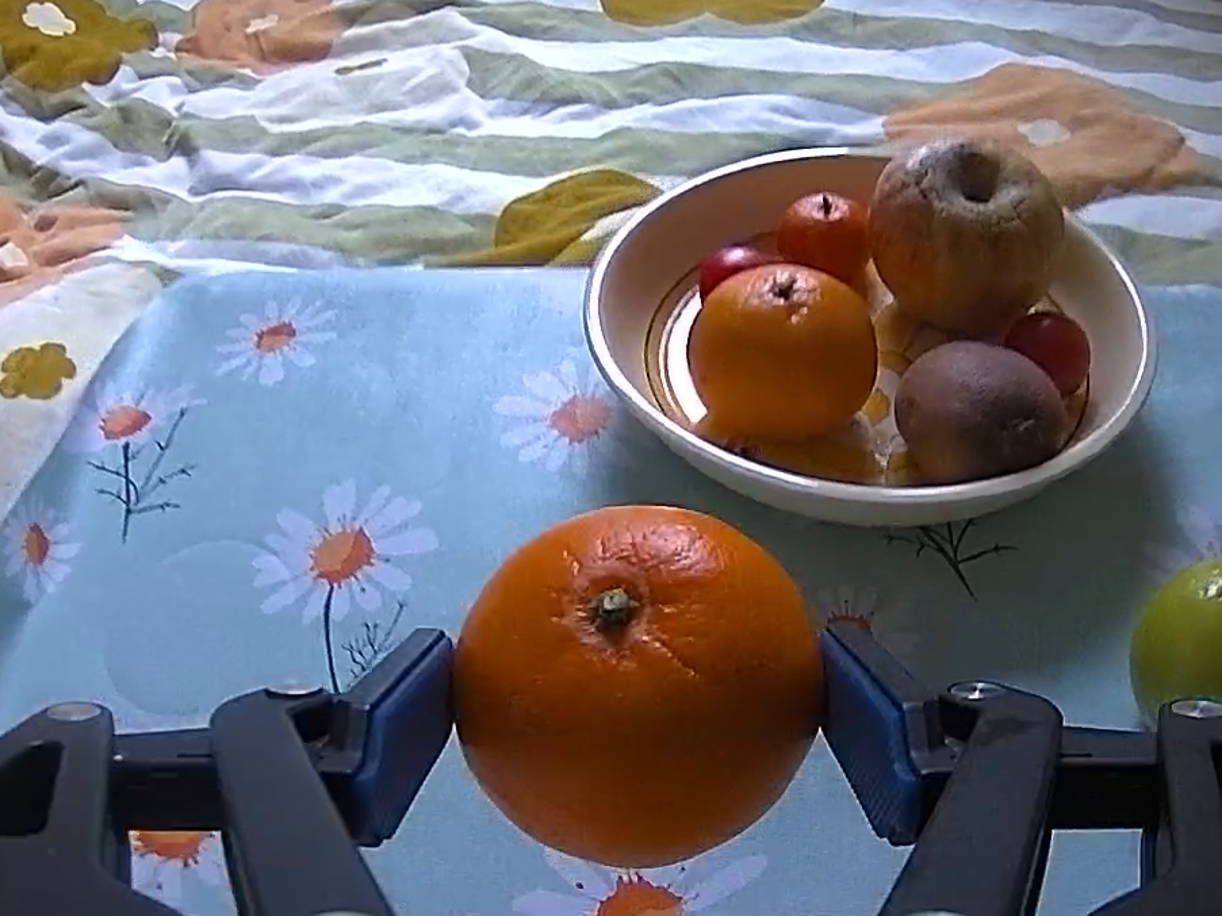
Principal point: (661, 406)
Suppose the camera sits at the origin with axes x right, y down, z forward. Where, in centimeters, is the mandarin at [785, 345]? (4.4, -2.3, 30.0)
